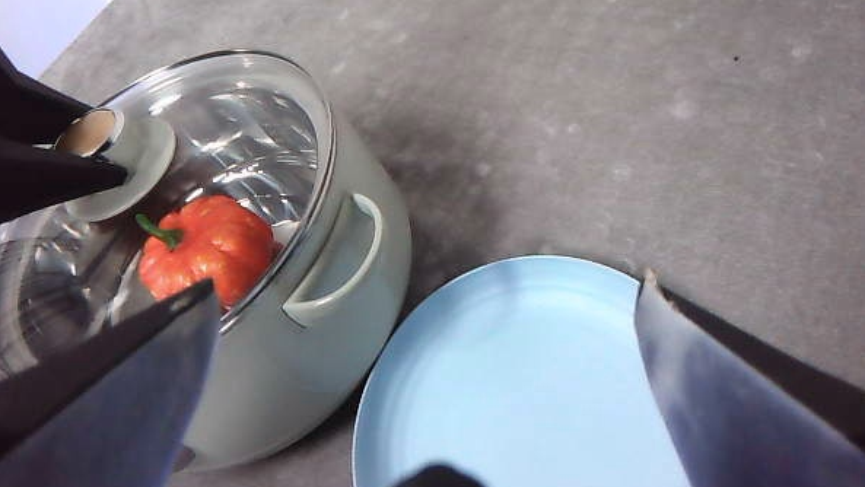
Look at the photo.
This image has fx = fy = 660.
(1) Is the lid at pixel (247, 113) left or right of the gripper, and by how much? [cm]
Solution: Left by 12.9 cm
(2) is the shiny steamer bowl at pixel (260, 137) on the gripper's right side
Reply YES or NO.
Solution: NO
(3) How far should I advance the hand so its fingertips are level with the shiny steamer bowl? [cm]
Solution: 34.5 cm
(4) Horizontal alignment with the plate at pixel (509, 382) requires moving which way, left or right?
Solution: Right
